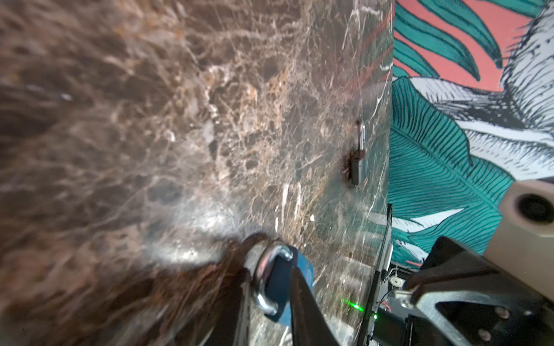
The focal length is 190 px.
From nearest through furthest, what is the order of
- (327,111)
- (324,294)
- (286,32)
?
(286,32)
(327,111)
(324,294)

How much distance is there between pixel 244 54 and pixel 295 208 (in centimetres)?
9.0

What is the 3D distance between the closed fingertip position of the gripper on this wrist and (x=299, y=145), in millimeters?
74

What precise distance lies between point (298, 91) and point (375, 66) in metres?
0.209

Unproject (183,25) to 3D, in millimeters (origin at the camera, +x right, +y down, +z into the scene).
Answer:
(-28, -42, 62)

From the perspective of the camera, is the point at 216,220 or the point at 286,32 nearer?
the point at 216,220

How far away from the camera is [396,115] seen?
47.4cm

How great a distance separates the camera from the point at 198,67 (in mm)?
67

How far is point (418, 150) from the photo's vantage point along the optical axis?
0.485 metres

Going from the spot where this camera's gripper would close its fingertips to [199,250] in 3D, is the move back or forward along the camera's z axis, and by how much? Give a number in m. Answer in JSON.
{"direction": "back", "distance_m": 0.018}

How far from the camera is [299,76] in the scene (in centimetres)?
11.8

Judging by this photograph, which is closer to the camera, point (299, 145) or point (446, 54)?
point (299, 145)

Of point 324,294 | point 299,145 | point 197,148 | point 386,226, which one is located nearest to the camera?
point 197,148

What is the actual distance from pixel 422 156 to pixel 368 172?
298 millimetres

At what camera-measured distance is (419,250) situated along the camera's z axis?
0.645 meters

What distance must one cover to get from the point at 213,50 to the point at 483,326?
252 mm

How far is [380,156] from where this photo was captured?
0.364m

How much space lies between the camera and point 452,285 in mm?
143

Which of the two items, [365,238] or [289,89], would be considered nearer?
[289,89]

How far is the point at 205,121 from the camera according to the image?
72mm

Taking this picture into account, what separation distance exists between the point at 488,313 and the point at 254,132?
22.0 centimetres

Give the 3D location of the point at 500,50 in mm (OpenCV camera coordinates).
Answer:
(394, -186, 332)

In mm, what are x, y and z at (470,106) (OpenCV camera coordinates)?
(401, -113, 390)

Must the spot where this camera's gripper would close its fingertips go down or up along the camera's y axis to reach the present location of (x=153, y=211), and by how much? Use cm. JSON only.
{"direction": "up", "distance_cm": 3.8}

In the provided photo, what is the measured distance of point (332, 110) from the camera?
0.165 metres

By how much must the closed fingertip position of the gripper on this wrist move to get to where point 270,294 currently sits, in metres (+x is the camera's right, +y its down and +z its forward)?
(0.001, 0.010, 0.005)
